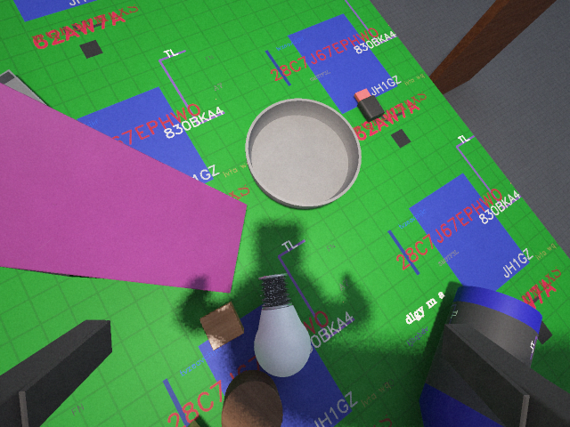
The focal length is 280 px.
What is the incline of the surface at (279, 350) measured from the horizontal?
Approx. 14 deg

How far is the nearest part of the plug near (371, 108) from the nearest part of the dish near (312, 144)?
Approx. 38 millimetres

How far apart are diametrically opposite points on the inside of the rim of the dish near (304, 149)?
Approx. 106 millimetres

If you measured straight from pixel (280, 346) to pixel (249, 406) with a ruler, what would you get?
Approx. 48 millimetres

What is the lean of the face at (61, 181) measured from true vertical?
Approx. 42 deg

